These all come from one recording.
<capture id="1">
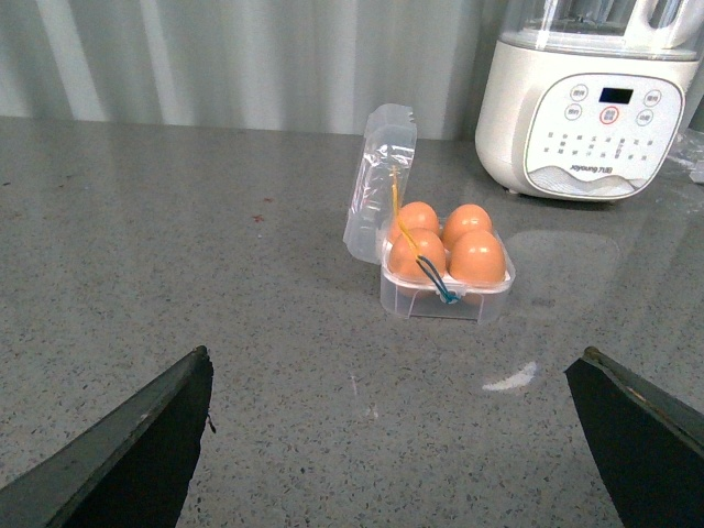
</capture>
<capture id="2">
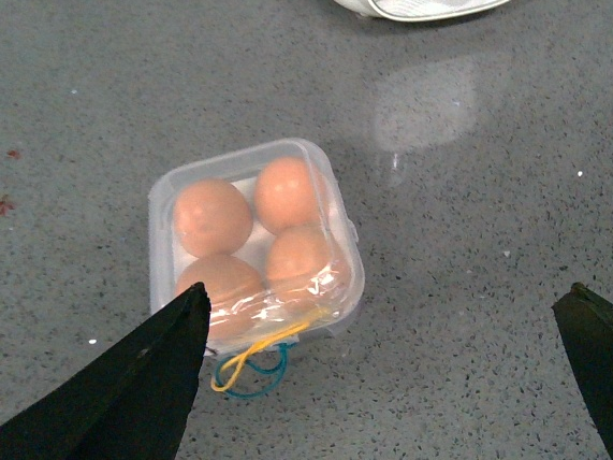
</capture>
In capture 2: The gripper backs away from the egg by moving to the right.
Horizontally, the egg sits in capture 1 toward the right.
